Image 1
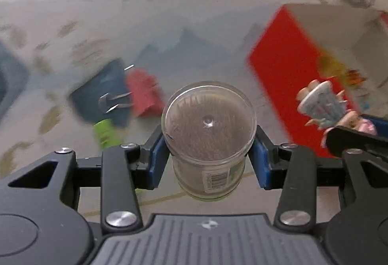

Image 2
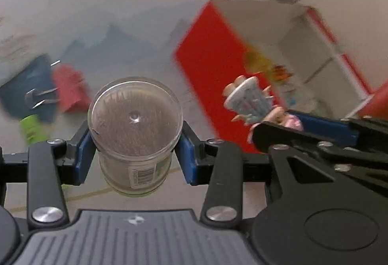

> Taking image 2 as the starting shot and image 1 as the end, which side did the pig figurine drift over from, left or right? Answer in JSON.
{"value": "left"}
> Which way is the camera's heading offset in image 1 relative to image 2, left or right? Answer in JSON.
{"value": "left"}
